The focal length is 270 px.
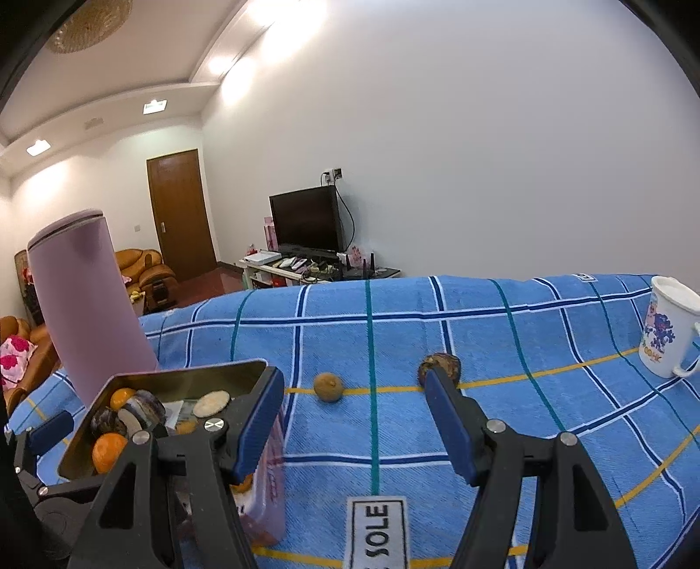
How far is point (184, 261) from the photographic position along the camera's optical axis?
366.2 centimetres

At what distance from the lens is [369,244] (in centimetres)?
171.9

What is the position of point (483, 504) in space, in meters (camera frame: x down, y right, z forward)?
(0.048, 0.031, 0.045)

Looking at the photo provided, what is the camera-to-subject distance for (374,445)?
18.6cm

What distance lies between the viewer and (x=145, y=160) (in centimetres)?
275.3

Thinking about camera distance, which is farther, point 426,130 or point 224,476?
point 426,130

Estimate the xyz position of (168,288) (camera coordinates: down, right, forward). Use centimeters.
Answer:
(-15.8, -221.7, 267.0)

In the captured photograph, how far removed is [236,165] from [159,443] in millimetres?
3353

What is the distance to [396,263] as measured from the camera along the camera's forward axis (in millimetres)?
1621

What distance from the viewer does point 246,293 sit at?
350 millimetres

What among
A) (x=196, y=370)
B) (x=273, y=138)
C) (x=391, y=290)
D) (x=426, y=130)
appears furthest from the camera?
(x=273, y=138)

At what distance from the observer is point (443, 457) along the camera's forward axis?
0.540ft

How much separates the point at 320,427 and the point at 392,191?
1.468 metres

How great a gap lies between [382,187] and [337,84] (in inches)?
33.11

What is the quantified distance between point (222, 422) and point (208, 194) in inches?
179.48

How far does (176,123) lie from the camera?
2.895 meters

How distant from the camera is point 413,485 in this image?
14.8cm

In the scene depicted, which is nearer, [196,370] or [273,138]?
[196,370]

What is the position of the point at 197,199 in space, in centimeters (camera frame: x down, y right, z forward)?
(-164.5, -252.8, 358.5)

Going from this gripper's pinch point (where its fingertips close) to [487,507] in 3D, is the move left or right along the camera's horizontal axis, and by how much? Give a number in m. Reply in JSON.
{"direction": "right", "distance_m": 0.031}

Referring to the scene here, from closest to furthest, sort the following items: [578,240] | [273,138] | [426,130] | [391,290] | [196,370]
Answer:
[196,370]
[391,290]
[578,240]
[426,130]
[273,138]

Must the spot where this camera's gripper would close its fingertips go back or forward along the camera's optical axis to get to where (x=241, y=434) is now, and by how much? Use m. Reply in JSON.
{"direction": "back", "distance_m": 0.057}

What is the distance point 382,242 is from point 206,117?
12.369 ft

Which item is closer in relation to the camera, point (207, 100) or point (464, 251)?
point (464, 251)

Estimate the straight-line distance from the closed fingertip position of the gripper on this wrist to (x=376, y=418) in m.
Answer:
0.105

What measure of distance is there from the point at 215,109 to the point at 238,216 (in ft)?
5.776

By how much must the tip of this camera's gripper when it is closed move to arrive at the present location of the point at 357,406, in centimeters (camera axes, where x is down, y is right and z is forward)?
(5.7, 0.2, 9.8)
